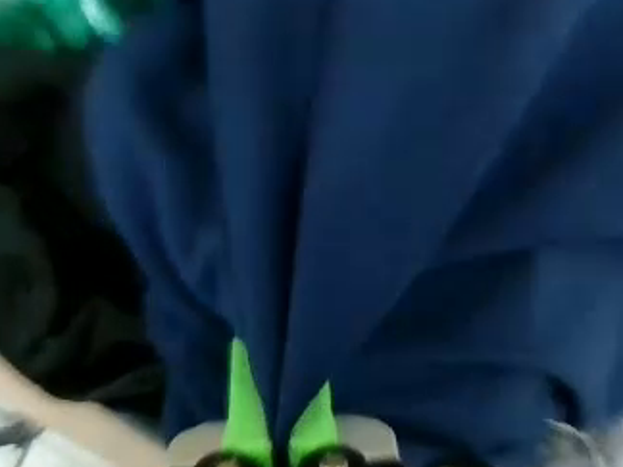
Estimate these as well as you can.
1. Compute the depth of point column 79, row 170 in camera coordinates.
257 mm
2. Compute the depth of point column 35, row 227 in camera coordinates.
258 mm
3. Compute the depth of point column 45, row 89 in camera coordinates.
236 mm
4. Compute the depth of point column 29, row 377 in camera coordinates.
289 mm
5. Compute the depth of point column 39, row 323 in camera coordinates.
274 mm
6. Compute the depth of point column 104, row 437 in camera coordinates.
498 mm
